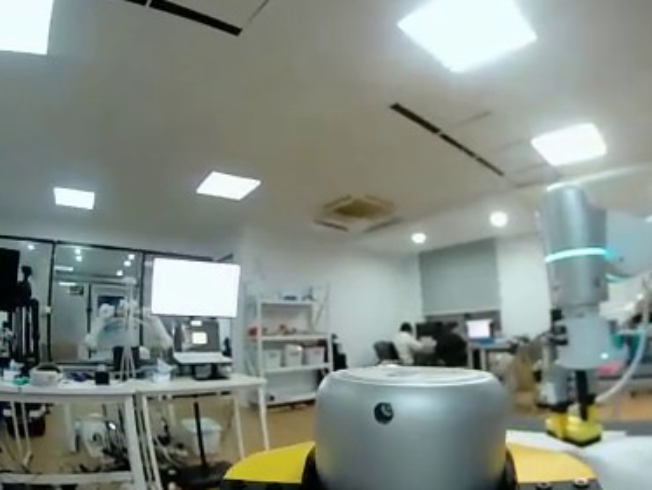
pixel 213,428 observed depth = 259 cm
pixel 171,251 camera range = 566 cm
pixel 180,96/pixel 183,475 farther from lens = pixel 180,96
